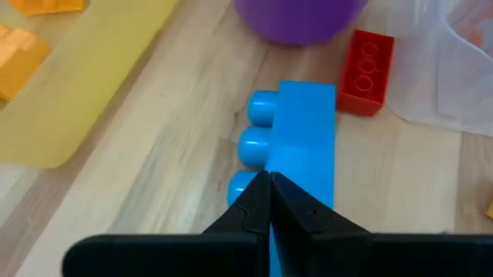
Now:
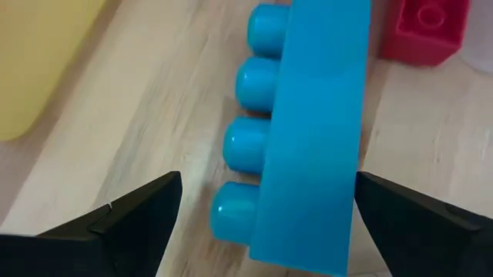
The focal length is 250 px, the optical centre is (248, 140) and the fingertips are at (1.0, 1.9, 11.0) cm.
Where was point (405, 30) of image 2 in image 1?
[347, 93]
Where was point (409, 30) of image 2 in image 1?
[350, 93]
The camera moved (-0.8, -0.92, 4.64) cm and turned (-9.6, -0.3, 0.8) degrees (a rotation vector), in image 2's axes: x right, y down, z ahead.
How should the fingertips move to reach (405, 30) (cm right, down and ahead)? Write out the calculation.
Match in image 1: (347, 93)
Lens distortion: small
Corrected for the turn = (347, 93) rotated by (9.6, 0.3, -0.8) degrees = (352, 46)
Disparity in x = 352 - 405 = -53 px
Pixels from centre = 352 - 248 = 104 px
Depth = (focal length * move right - pixels from centre * move ahead) / disparity = (250 * (-0.8) - 104 * 4.64) / (-53) = (-200 - 482.56) / (-53) = -682.56 / (-53) = 12.9 cm
Right of the camera ≈ 8.2 cm
Down from the camera ≈ -5.8 cm
Offset = (right, down, depth) - fingertips = (8.2, -5.8, 12.9) - (1.0, 1.9, 11.0) = (7.2, -7.7, 1.9) cm
If I closed now, would that point be between the fingertips? no
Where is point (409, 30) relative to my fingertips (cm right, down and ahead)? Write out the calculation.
Match in image 1: (350, 93)
Lens distortion: small
Corrected for the turn = (350, 93) rotated by (9.6, 0.3, -0.8) degrees = (355, 46)
Disparity in x = 355 - 409 = -54 px
Pixels from centre = 355 - 248 = 107 px
Depth = (focal length * move right - pixels from centre * move ahead) / disparity = (250 * (-0.8) - 107 * 4.64) / (-54) = (-200 - 496.48) / (-54) = -696.48 / (-54) = 12.9 cm
Right of the camera ≈ 8.4 cm
Down from the camera ≈ -5.8 cm
Offset = (right, down, depth) - fingertips = (8.4, -5.8, 12.9) - (1.0, 1.9, 11.0) = (7.4, -7.7, 1.9) cm
If I closed now, would that point be between the fingertips? no
